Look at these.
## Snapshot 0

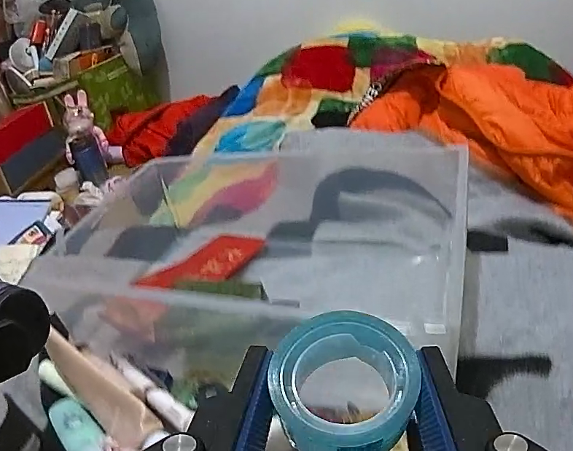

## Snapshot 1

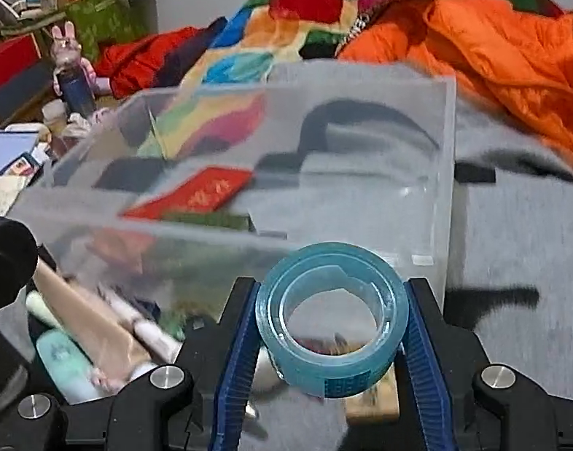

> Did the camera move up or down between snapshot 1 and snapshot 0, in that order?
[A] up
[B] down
A
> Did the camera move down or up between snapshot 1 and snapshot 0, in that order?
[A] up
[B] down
A
